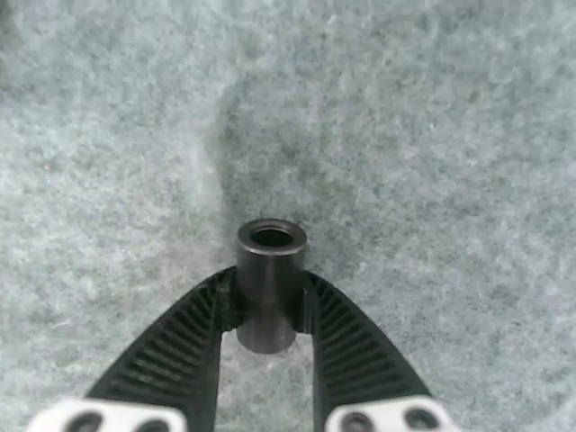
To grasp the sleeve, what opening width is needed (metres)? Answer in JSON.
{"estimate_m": 0.018}
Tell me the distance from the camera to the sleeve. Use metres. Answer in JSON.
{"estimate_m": 0.103}
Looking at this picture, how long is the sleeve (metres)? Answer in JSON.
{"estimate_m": 0.040}
